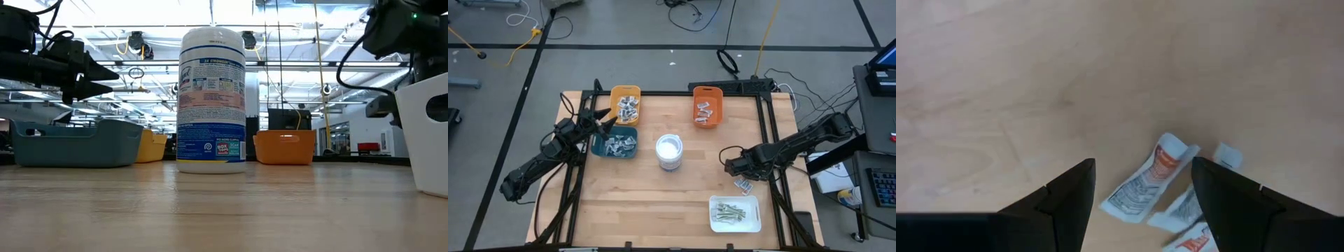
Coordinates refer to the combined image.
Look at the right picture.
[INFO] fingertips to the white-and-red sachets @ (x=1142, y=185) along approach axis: 1.1 cm
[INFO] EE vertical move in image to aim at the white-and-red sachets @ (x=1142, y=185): down
